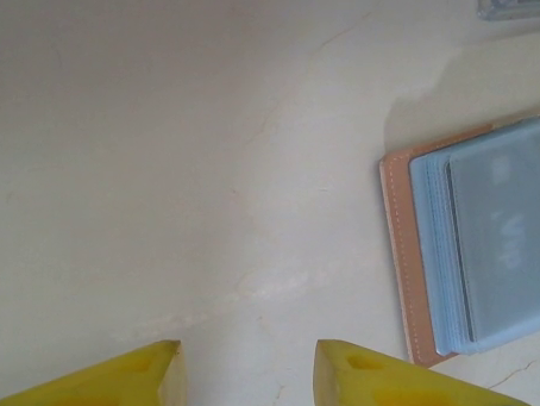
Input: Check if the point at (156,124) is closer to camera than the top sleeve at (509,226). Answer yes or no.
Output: yes
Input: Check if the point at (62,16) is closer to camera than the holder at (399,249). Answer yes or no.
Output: yes
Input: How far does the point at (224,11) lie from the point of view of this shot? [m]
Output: 0.167 m
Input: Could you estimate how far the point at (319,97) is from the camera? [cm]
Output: 18.6 cm
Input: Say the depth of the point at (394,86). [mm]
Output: 195 mm
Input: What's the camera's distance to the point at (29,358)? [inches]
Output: 6.7 in
